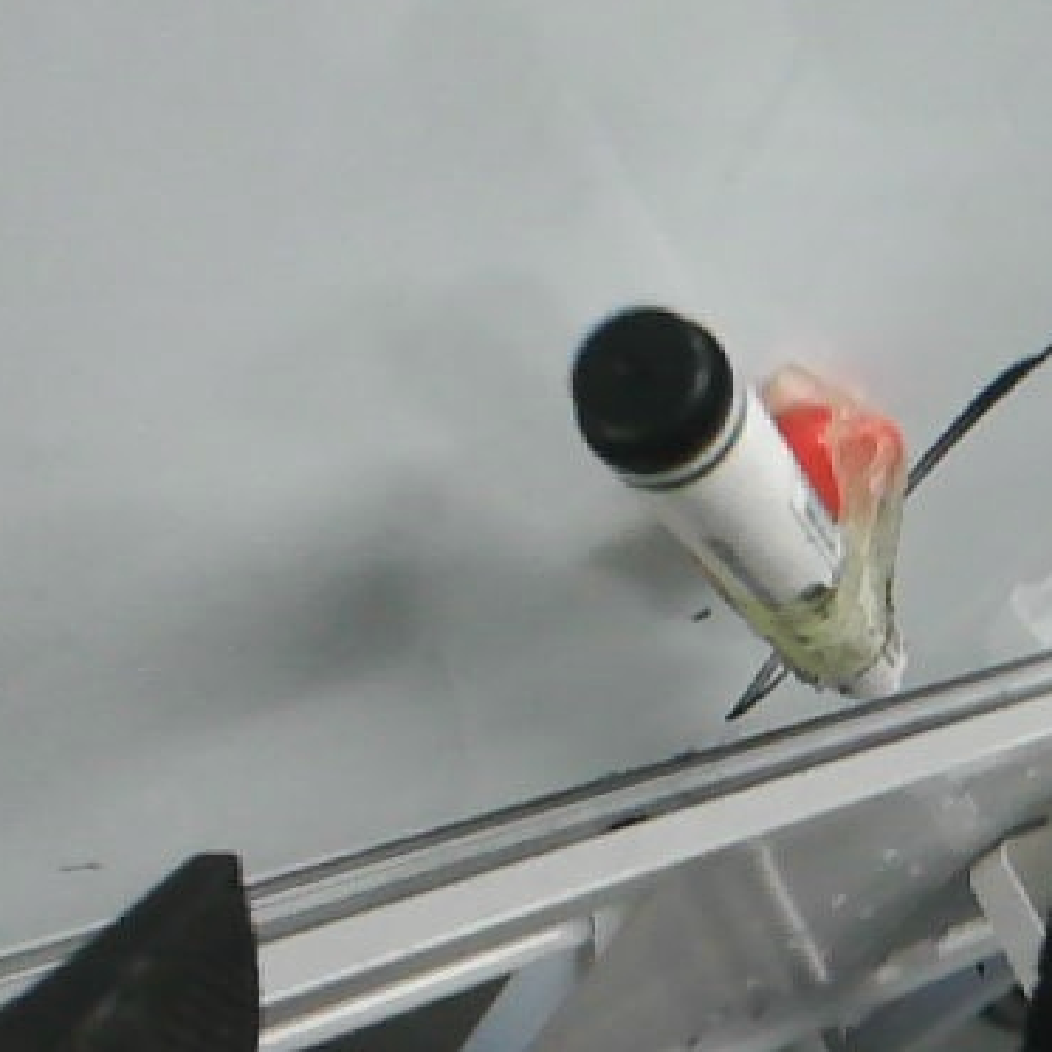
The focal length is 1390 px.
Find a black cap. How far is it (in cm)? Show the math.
Location: (652, 376)
Endpoints: (591, 447), (707, 332)
Span in the image = sqrt((707 - 591)^2 + (447 - 332)^2) = 163 px
Actual span ≈ 1.4 cm
Depth = focal length * actual span / span in the image = 1390 * 1.4 / 163 = 11.9 cm
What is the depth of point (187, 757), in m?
0.190
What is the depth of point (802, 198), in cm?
14.7
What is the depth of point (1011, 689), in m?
0.337
